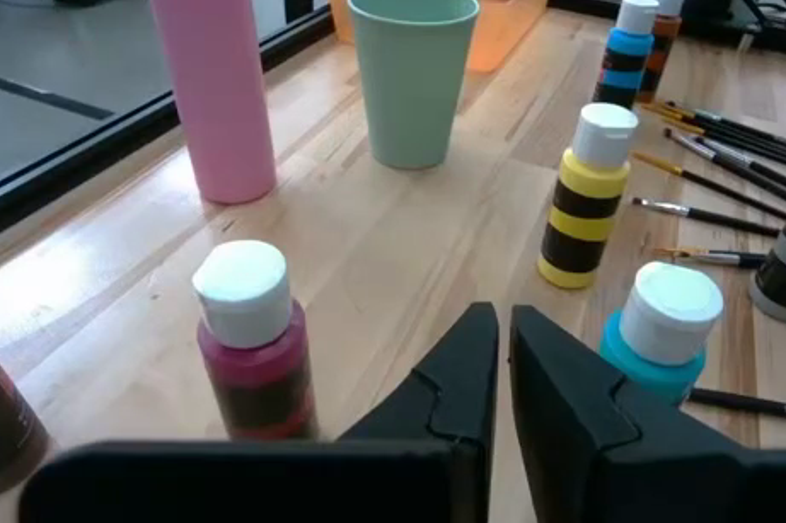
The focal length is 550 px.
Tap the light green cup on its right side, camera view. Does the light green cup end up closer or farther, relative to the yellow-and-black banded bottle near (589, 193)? farther
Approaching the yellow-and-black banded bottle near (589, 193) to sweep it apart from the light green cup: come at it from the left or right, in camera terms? left
